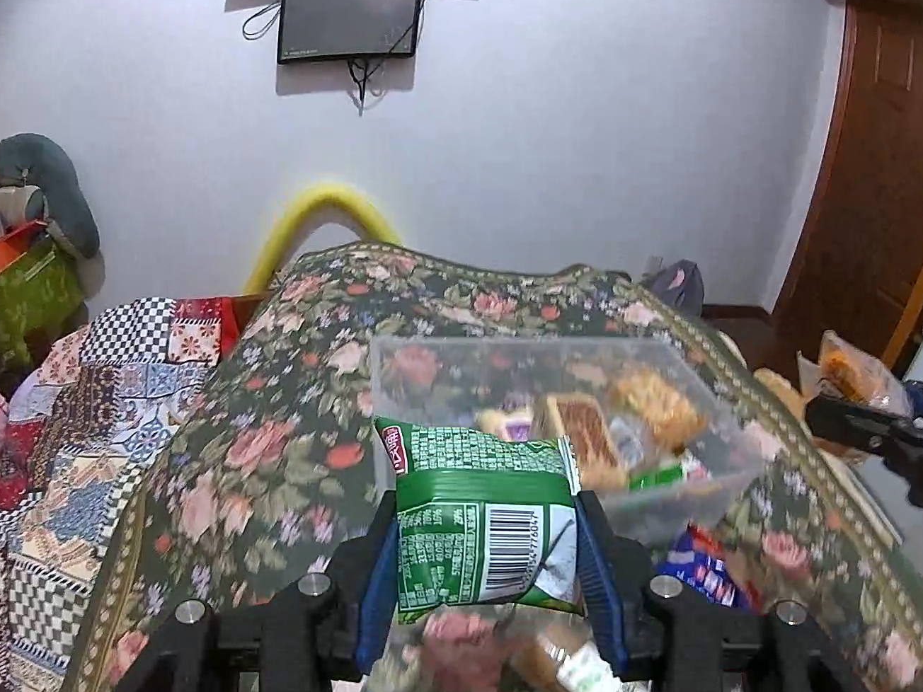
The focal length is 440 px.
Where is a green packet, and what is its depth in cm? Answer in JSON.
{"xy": [485, 508], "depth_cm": 9.7}
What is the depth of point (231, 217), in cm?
111.7
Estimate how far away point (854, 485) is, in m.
0.370
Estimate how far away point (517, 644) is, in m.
0.217
